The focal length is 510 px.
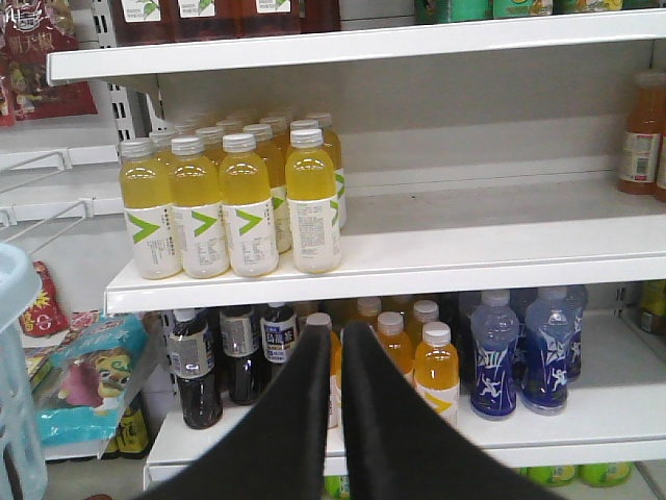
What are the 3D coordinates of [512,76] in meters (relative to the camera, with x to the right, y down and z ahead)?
(0.317, -0.275, 0.903)

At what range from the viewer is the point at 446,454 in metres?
0.068

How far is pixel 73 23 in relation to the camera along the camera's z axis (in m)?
0.846

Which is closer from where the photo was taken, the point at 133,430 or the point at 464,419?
the point at 464,419

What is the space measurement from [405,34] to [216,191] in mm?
295

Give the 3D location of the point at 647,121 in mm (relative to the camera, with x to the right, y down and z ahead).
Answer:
(513, -183, 841)

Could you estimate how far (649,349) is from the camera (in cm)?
96.4

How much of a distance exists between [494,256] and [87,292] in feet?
2.662

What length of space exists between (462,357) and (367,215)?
289 millimetres

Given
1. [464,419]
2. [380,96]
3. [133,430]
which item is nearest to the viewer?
[464,419]

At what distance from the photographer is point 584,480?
0.987 metres

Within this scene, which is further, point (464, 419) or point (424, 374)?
point (464, 419)

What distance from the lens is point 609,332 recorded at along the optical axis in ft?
3.327

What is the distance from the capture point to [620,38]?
0.558 metres

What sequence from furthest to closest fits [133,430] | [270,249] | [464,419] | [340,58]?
[133,430]
[464,419]
[270,249]
[340,58]

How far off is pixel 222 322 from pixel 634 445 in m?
0.660

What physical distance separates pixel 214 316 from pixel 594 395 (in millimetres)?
648

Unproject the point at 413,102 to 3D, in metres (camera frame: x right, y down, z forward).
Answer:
(0.147, -0.235, 0.920)

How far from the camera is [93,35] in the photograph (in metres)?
0.859

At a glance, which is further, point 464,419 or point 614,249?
point 464,419

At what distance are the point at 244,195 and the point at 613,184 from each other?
0.677 m

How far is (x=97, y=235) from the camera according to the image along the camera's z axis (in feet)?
3.322

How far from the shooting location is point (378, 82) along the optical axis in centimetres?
90.6
